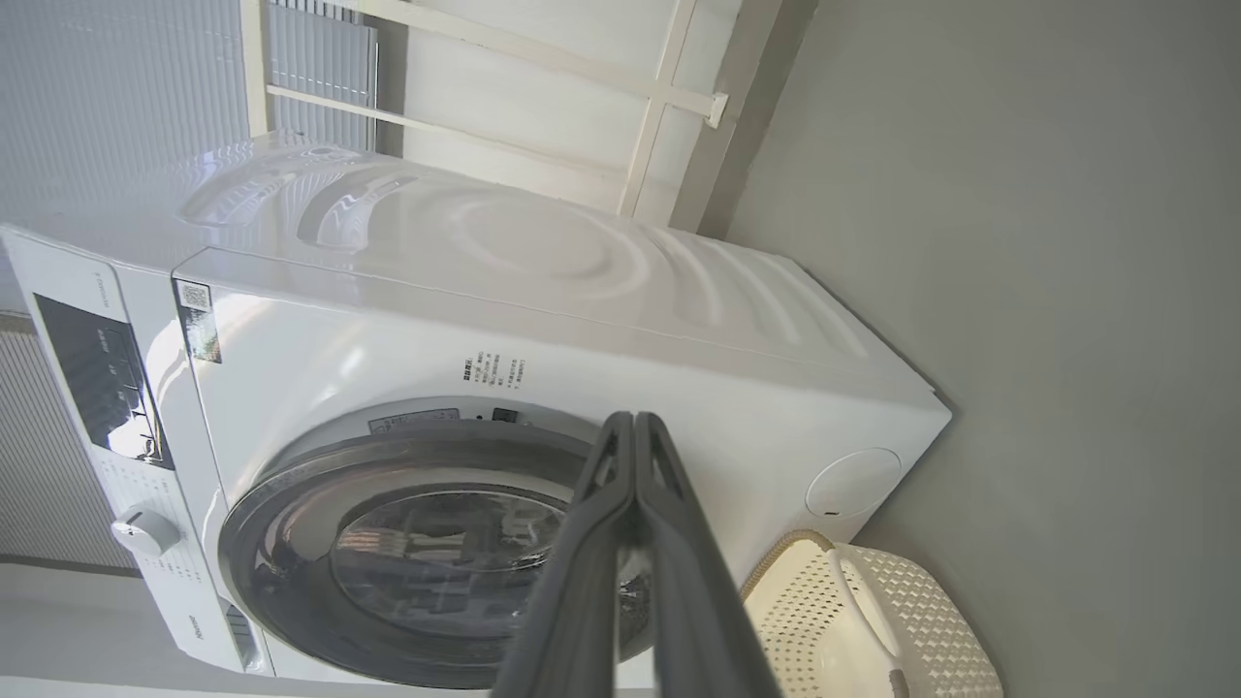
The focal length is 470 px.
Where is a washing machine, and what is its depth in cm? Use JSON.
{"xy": [355, 331], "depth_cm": 34.0}
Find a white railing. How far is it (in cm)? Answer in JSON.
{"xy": [545, 54], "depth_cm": 93.2}
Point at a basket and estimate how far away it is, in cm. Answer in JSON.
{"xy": [898, 655], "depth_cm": 34.3}
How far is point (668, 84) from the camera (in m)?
1.00
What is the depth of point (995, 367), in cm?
43.6
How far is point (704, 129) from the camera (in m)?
1.07
